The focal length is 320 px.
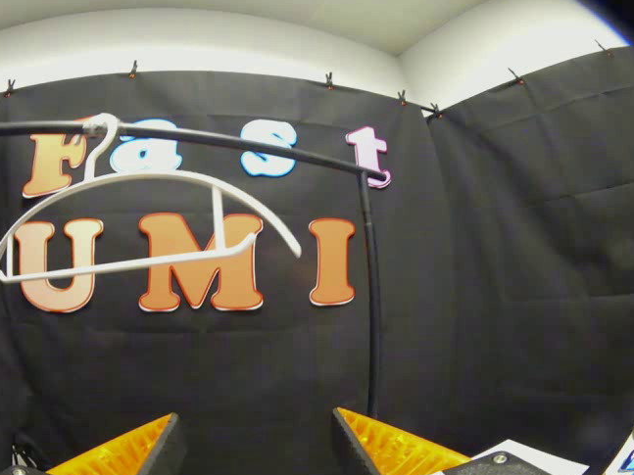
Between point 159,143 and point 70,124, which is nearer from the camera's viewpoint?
point 70,124

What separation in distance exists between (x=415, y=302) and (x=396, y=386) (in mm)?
356

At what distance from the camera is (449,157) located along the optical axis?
4.351 feet

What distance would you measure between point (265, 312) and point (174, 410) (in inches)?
17.83

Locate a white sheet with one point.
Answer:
(533, 456)

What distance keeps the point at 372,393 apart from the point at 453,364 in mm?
880

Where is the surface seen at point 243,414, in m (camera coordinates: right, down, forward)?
(-0.198, 0.609, 0.790)

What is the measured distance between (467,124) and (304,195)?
0.915m

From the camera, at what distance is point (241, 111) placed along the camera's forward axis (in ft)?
3.421

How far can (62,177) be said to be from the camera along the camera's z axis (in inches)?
30.42

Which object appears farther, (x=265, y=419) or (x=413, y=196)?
(x=413, y=196)

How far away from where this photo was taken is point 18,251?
2.280ft

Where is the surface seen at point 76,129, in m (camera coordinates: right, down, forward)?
(-0.263, -0.154, 0.263)

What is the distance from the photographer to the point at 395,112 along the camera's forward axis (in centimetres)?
132.3

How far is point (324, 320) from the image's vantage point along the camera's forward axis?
0.978 m

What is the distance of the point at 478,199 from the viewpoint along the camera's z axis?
1.202 m

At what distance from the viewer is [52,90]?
2.538 ft

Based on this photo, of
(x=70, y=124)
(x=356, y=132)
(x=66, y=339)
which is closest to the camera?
(x=70, y=124)
